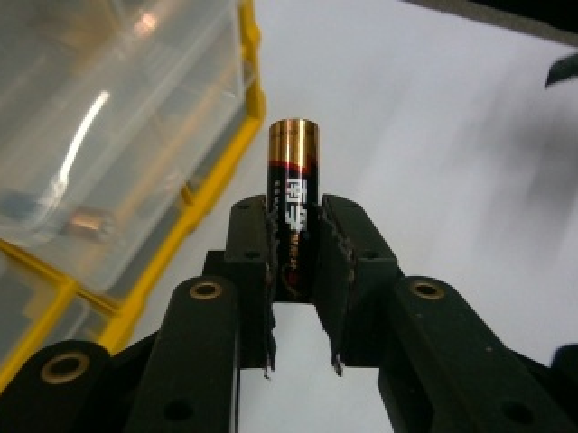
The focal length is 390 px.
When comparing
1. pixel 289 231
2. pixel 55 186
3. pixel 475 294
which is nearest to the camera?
pixel 289 231

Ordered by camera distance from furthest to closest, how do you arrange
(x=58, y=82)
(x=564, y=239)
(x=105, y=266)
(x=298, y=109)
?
(x=298, y=109), (x=564, y=239), (x=105, y=266), (x=58, y=82)

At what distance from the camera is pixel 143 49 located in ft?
0.729

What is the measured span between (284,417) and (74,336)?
178 mm

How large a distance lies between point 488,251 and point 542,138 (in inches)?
6.13

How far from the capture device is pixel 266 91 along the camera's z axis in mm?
469

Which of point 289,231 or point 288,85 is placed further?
point 288,85

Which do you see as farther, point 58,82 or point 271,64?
point 271,64

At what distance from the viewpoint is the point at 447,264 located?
15.03 inches

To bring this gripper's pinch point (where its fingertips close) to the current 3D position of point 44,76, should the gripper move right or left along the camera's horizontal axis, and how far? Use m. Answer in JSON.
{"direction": "left", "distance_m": 0.110}

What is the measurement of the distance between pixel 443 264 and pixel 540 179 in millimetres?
146

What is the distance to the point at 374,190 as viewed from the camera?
0.414m

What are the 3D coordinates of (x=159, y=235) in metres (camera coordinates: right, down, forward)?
(-0.116, 0.017, 0.343)

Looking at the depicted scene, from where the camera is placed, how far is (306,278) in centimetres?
9.3

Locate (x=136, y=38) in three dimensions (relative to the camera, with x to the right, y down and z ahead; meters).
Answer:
(-0.086, -0.100, 0.213)

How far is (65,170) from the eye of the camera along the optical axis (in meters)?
0.201

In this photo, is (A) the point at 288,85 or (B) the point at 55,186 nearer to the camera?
(B) the point at 55,186

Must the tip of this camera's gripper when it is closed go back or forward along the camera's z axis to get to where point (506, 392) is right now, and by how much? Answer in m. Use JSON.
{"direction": "back", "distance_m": 0.065}

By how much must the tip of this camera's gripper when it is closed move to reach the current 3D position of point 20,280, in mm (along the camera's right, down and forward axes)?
(-151, 29, 94)

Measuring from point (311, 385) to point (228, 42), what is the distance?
291mm

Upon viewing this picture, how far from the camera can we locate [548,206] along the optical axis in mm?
409

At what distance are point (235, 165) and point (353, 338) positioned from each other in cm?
35.0

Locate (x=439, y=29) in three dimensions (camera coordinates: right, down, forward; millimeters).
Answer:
(191, -238, 513)

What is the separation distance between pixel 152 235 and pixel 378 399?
23.5 centimetres

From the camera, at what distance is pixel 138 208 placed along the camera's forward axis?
0.914 ft

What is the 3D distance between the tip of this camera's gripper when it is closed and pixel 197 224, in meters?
0.289

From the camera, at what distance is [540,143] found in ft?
1.448
